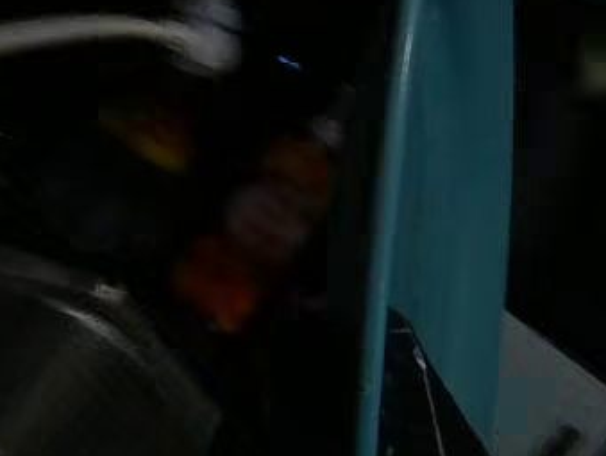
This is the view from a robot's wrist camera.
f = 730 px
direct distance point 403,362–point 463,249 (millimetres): 137
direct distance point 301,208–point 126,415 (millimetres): 241
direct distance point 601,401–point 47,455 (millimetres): 492
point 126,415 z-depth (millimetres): 570
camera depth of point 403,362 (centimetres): 7.9
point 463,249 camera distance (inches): 8.3
